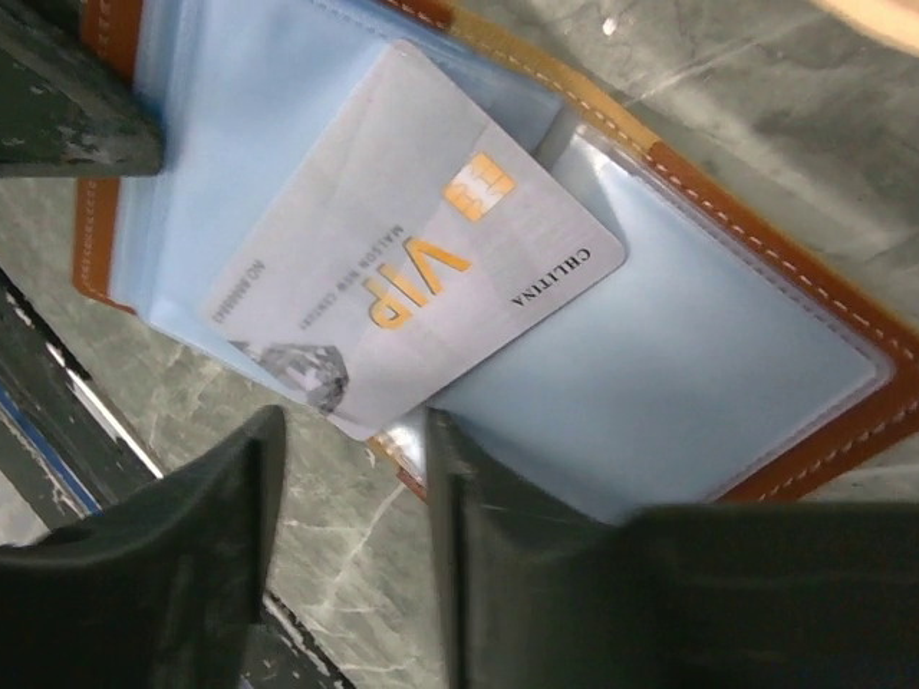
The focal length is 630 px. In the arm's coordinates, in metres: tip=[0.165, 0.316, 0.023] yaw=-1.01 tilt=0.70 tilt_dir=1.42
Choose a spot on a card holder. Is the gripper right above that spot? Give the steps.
Card holder: pixel (721, 376)
Where the gripper would land: (369, 409)
Offset right in the image ≈ 0.072 m
Offset up in the image ≈ 0.024 m
Image right, in the arm's axes = (cos(yaw), sin(yaw)) = (cos(-1.01), sin(-1.01)) = (0.532, -0.847)
Image up, in the arm's axes = (-sin(yaw), cos(yaw)) = (0.847, 0.532)
Move = offset right · image right + offset up · image up = 0.072 · (0.532, -0.847) + 0.024 · (0.847, 0.532) = (0.059, -0.048) m
New position = tip + move = (0.165, 0.316) + (0.059, -0.048) = (0.224, 0.268) m
Distance to move = √(0.059² + (-0.048)²) = 0.076 m
Lined up (within 0.02 m)? 0.076 ≥ 0.02, so no
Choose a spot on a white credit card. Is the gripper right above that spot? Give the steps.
White credit card: pixel (421, 247)
Where the gripper would land: (369, 409)
Offset right in the image ≈ 0.017 m
Offset up in the image ≈ 0.045 m
Image right, in the arm's axes = (cos(yaw), sin(yaw)) = (cos(-1.01), sin(-1.01)) = (0.532, -0.847)
Image up, in the arm's axes = (-sin(yaw), cos(yaw)) = (0.847, 0.532)
Move = offset right · image right + offset up · image up = 0.017 · (0.532, -0.847) + 0.045 · (0.847, 0.532) = (0.047, 0.010) m
New position = tip + move = (0.165, 0.316) + (0.047, 0.010) = (0.212, 0.326) m
Distance to move = √(0.047² + 0.010²) = 0.048 m
Lined up (within 0.02 m)? 0.048 ≥ 0.02, so no
